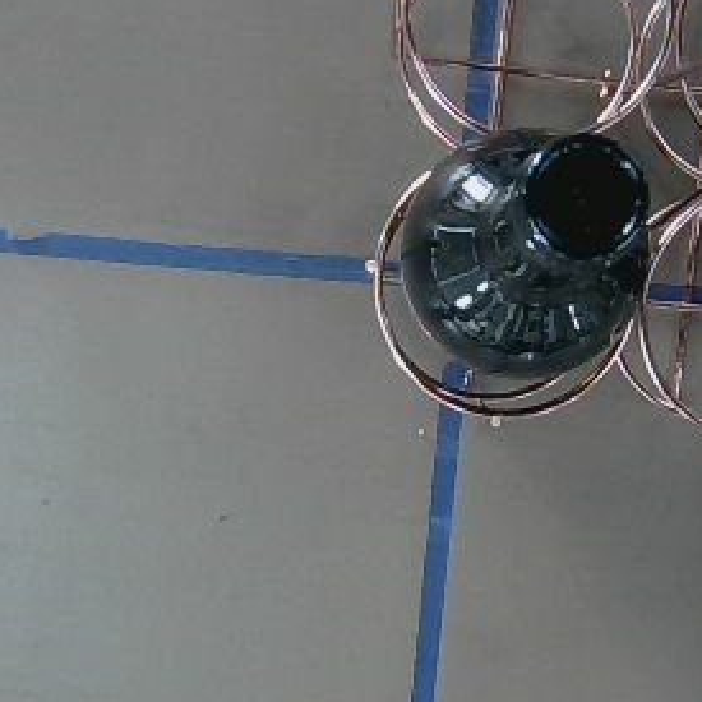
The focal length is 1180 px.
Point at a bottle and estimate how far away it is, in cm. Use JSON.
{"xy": [522, 231], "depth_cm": 24.9}
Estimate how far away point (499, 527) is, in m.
0.51
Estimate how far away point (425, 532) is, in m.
0.51
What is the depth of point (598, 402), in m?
0.50
